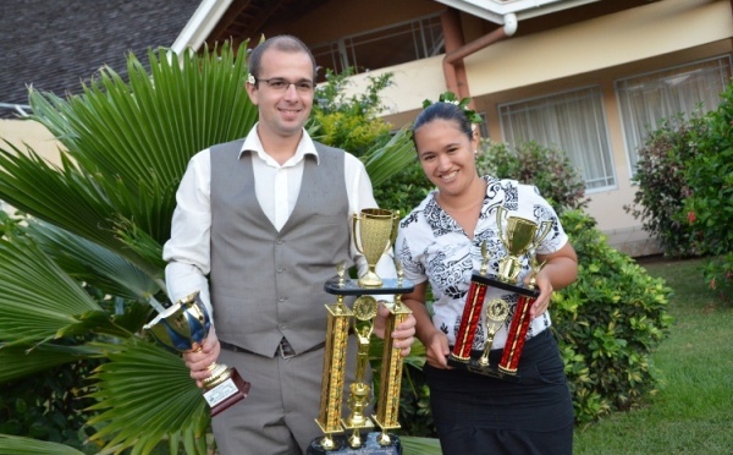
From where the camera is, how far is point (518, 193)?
115 inches

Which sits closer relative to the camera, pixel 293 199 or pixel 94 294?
pixel 293 199

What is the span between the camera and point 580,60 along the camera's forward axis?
1189 centimetres

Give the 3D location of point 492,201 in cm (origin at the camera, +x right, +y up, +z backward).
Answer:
(39, 8, -291)

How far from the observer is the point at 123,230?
141 inches

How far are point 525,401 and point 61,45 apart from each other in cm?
1373

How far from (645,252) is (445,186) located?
967 cm

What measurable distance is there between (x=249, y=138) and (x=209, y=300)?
514 mm

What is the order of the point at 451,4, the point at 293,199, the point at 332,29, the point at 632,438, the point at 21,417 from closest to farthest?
the point at 293,199, the point at 21,417, the point at 632,438, the point at 451,4, the point at 332,29

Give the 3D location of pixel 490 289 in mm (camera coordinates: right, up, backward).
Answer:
(374, -186, -2844)

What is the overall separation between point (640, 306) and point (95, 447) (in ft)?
10.3

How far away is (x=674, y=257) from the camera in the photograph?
1155 centimetres

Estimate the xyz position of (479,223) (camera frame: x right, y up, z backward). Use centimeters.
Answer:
(35, 1, -289)

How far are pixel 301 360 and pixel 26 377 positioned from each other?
189 cm

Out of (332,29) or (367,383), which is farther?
(332,29)

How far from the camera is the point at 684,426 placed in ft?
17.1

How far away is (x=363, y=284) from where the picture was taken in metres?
2.62

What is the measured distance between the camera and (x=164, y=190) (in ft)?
12.4

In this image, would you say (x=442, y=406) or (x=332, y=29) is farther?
(x=332, y=29)

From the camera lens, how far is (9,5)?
55.4 ft

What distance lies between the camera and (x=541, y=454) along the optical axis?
2.87 metres

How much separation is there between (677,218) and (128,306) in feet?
19.2

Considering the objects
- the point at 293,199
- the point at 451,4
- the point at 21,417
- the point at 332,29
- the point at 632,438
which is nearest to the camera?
the point at 293,199
